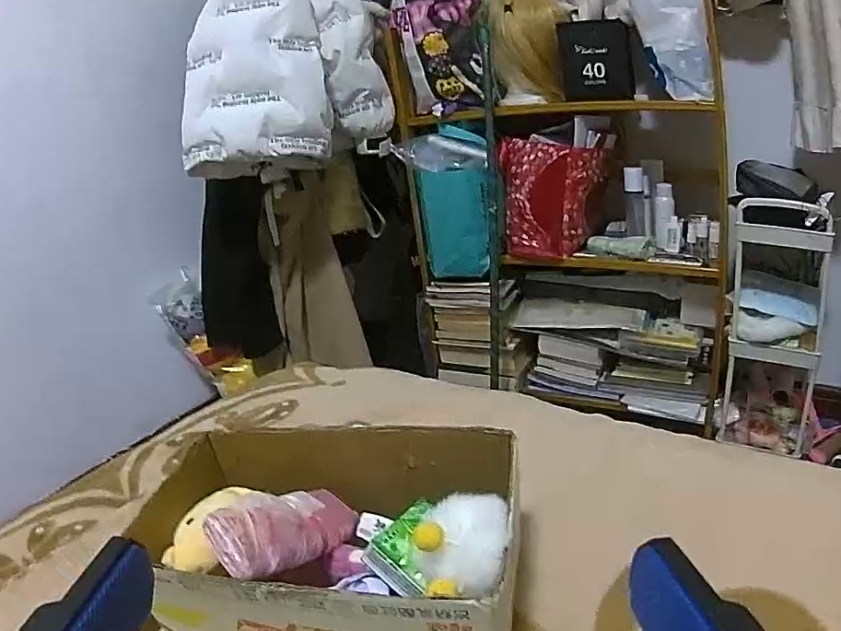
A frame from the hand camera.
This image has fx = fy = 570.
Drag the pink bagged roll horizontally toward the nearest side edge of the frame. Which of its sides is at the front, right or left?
left
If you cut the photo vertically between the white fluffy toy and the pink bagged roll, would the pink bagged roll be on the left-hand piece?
yes
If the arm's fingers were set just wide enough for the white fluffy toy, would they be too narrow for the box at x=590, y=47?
yes
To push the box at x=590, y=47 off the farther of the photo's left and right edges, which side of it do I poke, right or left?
right
